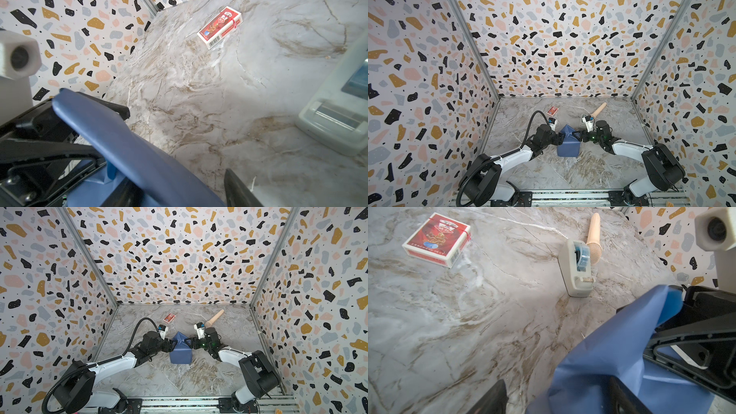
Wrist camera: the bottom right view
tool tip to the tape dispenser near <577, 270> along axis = 226 mm
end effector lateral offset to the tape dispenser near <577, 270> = Right: 42 mm
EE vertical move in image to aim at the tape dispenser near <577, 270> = Up
